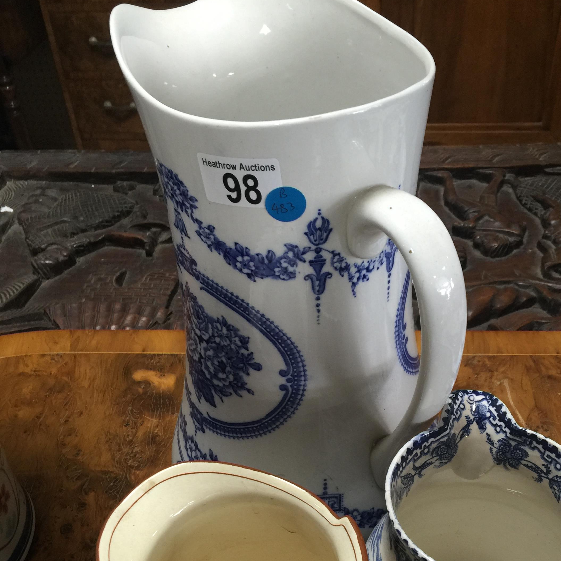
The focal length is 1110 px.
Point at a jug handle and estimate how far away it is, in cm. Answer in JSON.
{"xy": [430, 295], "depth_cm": 55.0}
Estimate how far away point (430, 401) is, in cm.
59.3
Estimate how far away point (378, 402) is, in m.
0.658
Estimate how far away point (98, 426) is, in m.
0.817
